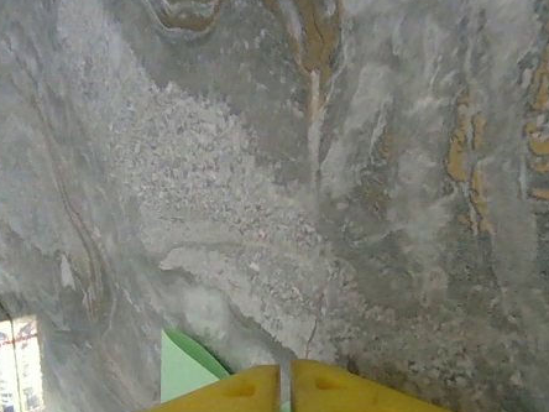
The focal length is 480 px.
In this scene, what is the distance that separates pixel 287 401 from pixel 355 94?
0.069m

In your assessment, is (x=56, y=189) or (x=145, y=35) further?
(x=56, y=189)

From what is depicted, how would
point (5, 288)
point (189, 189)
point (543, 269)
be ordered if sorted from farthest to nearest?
point (5, 288) → point (189, 189) → point (543, 269)

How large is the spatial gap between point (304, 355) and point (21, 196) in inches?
10.06

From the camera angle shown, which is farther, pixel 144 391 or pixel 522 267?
pixel 144 391

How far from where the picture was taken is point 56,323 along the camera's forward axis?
271mm

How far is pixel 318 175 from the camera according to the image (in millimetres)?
96

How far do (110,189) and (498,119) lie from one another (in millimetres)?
149

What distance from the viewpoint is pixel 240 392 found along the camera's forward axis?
0.260 feet

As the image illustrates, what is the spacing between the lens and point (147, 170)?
156 millimetres

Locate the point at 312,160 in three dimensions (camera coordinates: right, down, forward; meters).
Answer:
(0.008, -0.009, 0.097)

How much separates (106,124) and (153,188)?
4.1cm

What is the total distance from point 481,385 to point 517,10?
55mm

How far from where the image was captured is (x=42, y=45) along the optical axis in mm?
227

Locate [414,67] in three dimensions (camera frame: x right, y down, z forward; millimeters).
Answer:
(22, -22, 76)

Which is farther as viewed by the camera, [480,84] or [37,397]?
[37,397]

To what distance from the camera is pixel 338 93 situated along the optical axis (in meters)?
0.089

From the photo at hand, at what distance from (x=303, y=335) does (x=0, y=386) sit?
0.369 meters

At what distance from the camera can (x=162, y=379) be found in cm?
15.4

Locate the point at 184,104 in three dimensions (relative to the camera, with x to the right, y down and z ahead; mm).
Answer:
(-25, -28, 133)

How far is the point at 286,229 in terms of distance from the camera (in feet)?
0.347

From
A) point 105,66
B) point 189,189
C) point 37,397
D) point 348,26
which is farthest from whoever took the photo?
point 37,397

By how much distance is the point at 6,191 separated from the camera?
33.0cm
